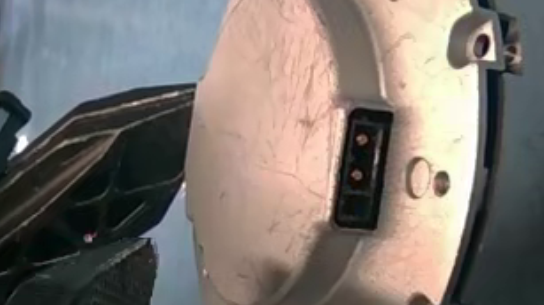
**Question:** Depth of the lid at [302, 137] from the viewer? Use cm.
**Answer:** 10.5cm

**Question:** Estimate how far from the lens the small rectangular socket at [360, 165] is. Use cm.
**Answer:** 9.7cm

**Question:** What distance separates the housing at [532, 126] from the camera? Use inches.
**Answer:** 3.6in

